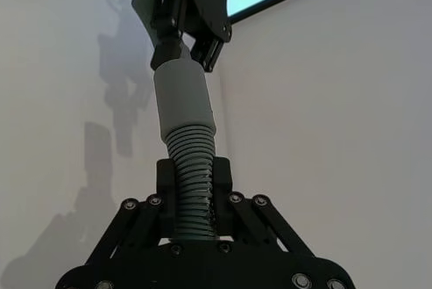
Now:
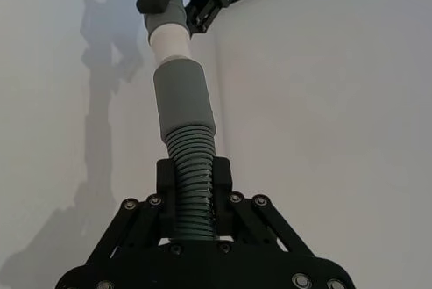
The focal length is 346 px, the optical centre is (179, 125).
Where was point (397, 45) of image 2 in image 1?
[402, 64]
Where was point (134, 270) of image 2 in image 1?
on the gripper
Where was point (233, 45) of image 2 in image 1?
[236, 65]
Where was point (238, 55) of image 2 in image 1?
[241, 76]
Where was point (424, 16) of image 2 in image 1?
[428, 34]
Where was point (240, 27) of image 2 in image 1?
[243, 48]
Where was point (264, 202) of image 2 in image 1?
on the gripper
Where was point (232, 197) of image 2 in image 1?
on the gripper
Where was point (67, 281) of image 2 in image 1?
on the gripper
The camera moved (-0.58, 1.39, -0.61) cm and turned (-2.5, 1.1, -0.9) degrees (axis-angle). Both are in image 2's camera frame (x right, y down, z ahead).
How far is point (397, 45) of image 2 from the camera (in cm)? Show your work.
Match in image 1: (402, 64)
Lens distortion: small
Without the rotation = (402, 64) rotated by (2.5, -1.1, 0.9) degrees = (396, 53)
Disparity in y = 53 − 45 = 8 px, too small to triangulate
Estimated depth ≈ 54.6 cm
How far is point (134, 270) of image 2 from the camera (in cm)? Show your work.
Match in image 1: it moves with the camera, so can't triangulate
Estimated depth ≈ 11.2 cm
